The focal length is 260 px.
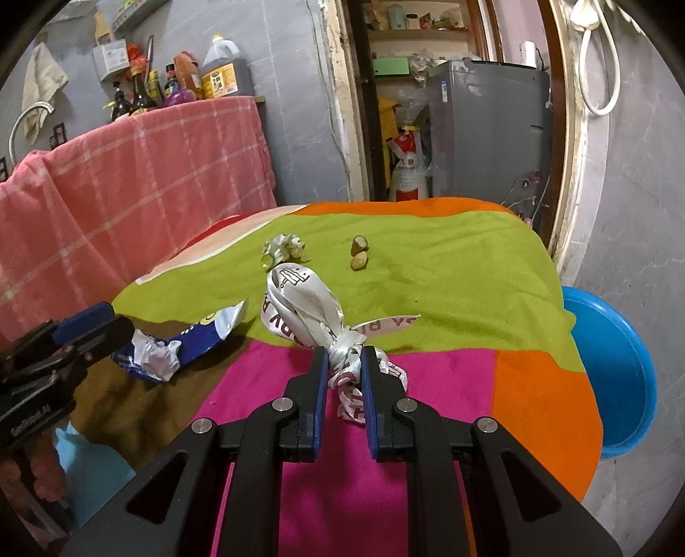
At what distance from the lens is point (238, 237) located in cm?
33.1

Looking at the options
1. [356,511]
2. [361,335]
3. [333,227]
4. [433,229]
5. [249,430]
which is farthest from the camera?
[333,227]

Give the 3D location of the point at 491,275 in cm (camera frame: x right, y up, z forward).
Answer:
(12.0, 0.8, 18.3)

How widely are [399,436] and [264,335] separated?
14.5cm

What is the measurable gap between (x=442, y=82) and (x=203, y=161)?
1.003 m

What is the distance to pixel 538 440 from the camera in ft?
0.276

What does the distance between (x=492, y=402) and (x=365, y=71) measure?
1.538m

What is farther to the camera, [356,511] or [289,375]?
[289,375]

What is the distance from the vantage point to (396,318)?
139 millimetres

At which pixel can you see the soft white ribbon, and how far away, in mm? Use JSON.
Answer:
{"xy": [300, 309], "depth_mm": 135}

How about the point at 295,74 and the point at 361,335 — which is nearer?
the point at 361,335

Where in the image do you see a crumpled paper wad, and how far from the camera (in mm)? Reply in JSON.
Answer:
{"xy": [283, 249], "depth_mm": 262}

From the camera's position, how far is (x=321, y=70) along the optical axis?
0.527m

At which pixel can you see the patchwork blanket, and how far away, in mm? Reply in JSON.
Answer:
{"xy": [450, 266], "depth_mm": 212}

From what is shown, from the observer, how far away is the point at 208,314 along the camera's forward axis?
0.214 meters

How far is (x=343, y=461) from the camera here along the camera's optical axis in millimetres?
108

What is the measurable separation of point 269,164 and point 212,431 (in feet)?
2.352

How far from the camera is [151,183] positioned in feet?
1.021

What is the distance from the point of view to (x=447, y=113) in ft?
2.834

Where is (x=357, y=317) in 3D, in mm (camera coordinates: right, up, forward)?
(13, -23, 191)
